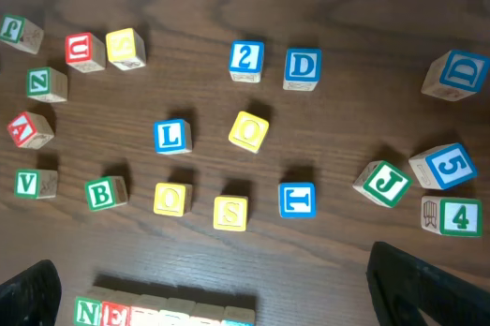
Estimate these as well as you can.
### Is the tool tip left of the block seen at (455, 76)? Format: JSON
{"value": true}

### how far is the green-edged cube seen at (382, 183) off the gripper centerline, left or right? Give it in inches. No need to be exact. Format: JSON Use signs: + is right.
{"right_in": 6}

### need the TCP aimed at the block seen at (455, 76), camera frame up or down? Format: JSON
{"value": "up"}

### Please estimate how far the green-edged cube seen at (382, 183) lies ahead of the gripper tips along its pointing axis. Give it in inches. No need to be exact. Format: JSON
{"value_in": 6}

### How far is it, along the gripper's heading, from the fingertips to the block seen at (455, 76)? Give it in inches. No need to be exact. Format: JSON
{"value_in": 7}

